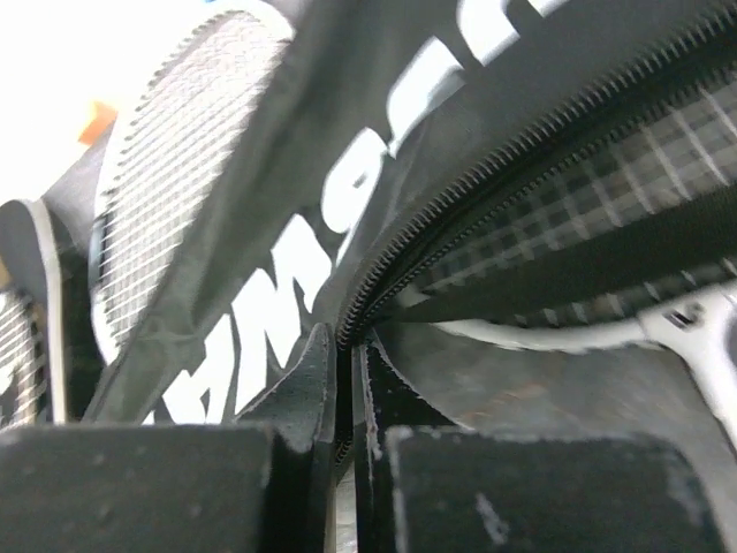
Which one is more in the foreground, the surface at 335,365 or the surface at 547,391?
The surface at 335,365
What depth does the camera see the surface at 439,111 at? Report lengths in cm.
17.8cm
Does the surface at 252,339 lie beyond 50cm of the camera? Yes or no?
No
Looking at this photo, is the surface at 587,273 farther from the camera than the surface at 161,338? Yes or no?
No
